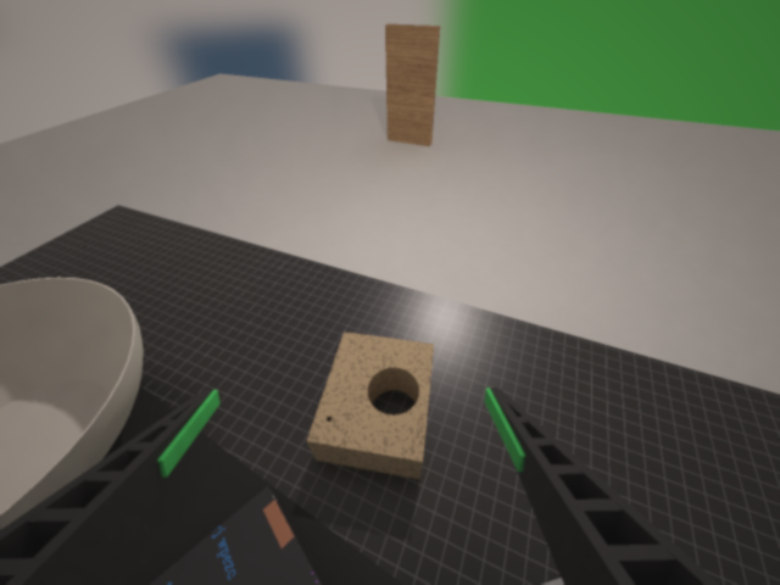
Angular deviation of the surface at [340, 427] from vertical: 90 deg
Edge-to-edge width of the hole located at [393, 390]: 3.9 centimeters
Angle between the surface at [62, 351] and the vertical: 45 deg
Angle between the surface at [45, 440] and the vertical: 90 deg
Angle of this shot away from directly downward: 45 deg
